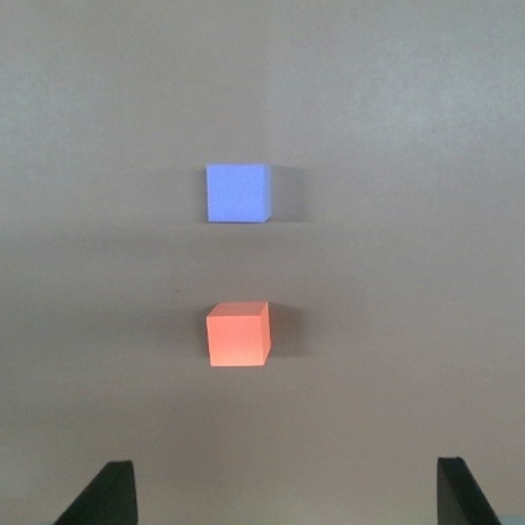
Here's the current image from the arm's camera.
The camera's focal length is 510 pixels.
the orange block near (236, 324) left/right from fingers	8.0 cm left.
the blue block near (240, 187) side-to-side offset from the jaws	7.0 cm left.
fingertip plane to the blue block near (240, 187)	38.8 cm.
vertical error from the tool axis to the blue block near (240, 187), wrist view	11.4 cm up.
the orange block near (236, 324) forward separation from fingertips along the gripper's axis	41.2 cm.
